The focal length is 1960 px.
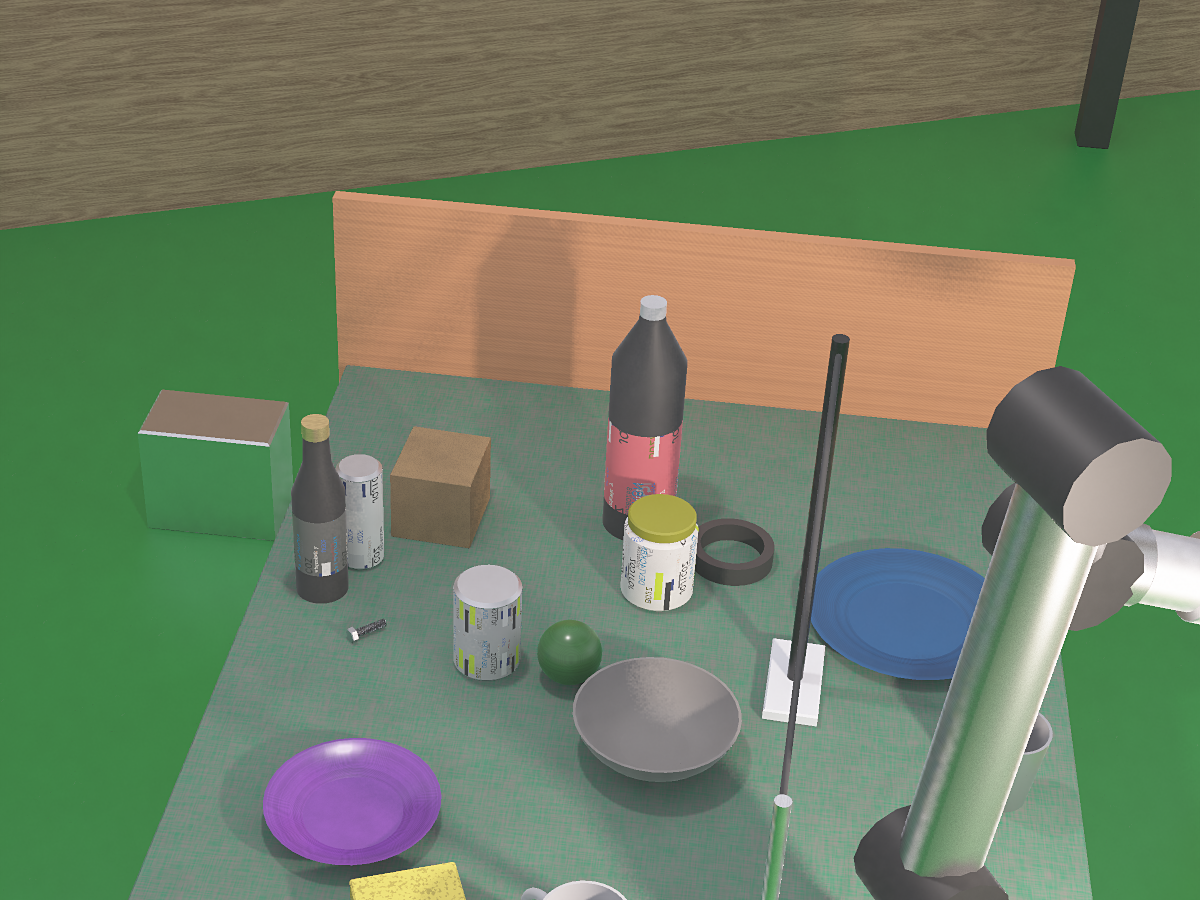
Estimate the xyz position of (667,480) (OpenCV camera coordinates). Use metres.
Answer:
(0.080, 0.036, 2.319)

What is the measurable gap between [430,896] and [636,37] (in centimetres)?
297.3

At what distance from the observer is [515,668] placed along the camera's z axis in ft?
7.06

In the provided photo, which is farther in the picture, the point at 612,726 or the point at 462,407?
the point at 462,407

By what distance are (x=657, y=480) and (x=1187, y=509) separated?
1.61 metres

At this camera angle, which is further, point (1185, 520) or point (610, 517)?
point (1185, 520)

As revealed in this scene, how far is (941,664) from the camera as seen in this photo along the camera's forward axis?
85.98 inches

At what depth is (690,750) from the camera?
206.1cm

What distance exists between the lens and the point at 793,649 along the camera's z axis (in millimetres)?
2120

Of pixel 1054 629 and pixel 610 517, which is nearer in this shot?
pixel 1054 629

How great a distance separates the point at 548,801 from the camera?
6.548 feet

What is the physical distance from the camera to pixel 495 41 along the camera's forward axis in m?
4.36

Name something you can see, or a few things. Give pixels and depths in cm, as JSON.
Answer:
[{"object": "ball", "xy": [569, 652], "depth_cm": 209.8}]

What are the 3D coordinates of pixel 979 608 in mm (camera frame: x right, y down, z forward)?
(299, 125, 1543)

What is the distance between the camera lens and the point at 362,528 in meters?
2.25

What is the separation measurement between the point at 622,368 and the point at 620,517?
205mm

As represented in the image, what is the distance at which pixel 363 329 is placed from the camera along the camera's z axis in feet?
8.59

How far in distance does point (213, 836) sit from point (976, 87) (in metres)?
3.46
